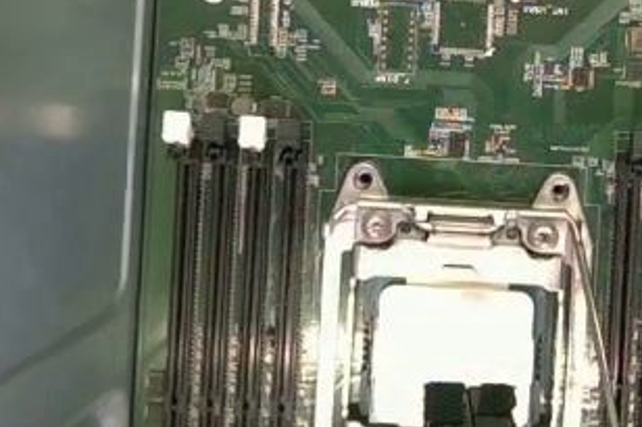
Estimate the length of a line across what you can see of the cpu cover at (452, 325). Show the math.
Physical size: about 7.8 cm
Edge pixels: (319, 325), (597, 325)
Apparent size = 597 - 319 = 278 px
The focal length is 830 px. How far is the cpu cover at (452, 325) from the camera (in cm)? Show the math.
Depth = focal length * physical size / apparent size = 830 * 7.8 / 278 = 23.3 cm
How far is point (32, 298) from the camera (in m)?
0.179
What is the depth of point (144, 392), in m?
0.236
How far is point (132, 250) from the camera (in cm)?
23.3
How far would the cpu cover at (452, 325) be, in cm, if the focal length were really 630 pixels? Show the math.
Depth = focal length * physical size / apparent size = 630 * 7.8 / 278 = 17.7 cm
